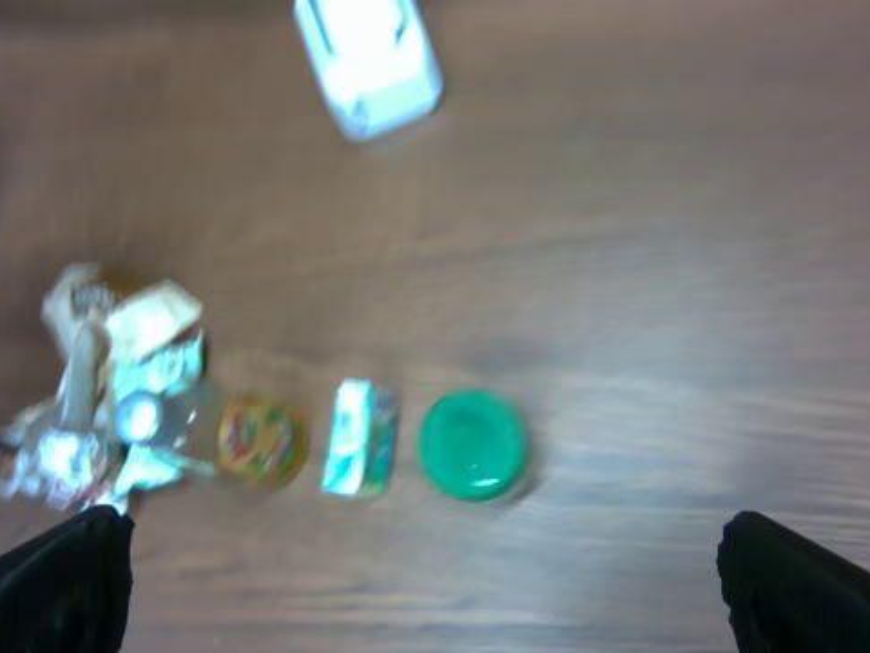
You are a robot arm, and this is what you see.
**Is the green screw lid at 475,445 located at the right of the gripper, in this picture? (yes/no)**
Yes.

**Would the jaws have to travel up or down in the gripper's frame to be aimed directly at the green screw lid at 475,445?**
Down.

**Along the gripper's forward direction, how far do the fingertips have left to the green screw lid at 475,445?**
Approx. 22 centimeters.

